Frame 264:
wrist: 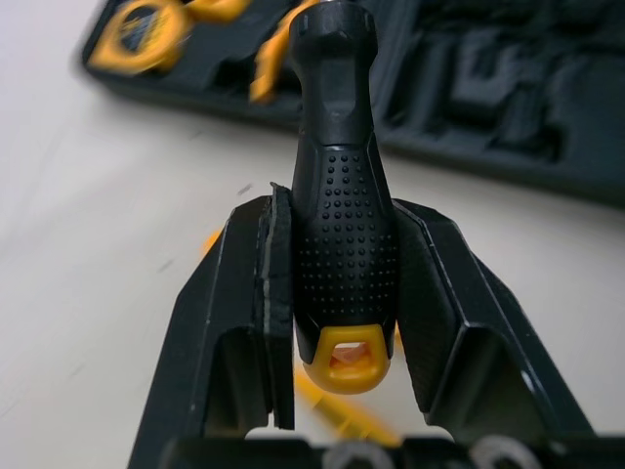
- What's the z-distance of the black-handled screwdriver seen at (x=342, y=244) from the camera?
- Around 7.8 centimeters.
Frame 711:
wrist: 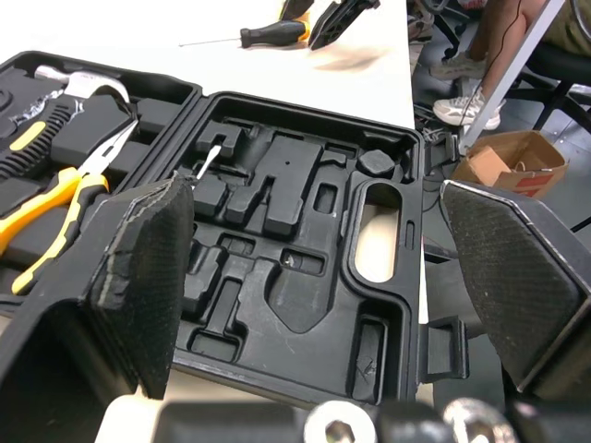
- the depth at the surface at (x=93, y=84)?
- Around 32.6 centimeters.
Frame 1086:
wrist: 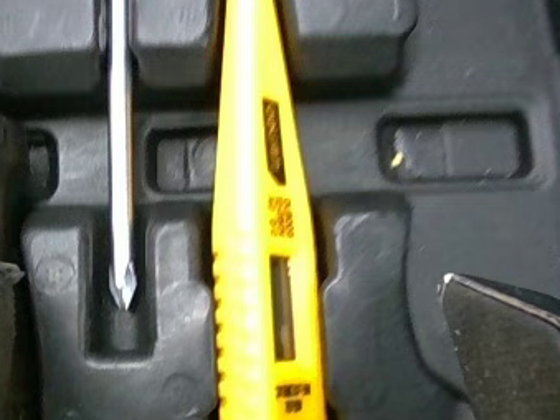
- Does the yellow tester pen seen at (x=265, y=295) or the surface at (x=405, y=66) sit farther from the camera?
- The surface at (x=405, y=66).
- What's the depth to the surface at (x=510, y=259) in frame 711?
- Around 7.1 centimeters.
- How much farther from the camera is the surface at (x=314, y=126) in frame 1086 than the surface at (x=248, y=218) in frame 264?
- 5.2 centimeters.
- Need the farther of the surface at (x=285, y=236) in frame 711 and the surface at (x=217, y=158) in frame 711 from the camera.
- The surface at (x=217, y=158) in frame 711.
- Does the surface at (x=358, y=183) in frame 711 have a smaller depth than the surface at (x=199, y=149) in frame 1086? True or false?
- False.
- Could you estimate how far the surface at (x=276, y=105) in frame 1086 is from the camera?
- Around 11.6 centimeters.
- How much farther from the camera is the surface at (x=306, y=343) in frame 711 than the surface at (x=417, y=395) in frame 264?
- 12.8 centimeters.
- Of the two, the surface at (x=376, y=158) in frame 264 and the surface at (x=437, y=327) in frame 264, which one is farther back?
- The surface at (x=376, y=158) in frame 264.
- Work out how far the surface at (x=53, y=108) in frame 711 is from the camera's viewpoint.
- Around 29.8 centimeters.
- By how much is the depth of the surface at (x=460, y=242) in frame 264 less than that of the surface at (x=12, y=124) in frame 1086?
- 4.4 centimeters.
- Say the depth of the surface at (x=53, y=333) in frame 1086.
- Around 10.9 centimeters.
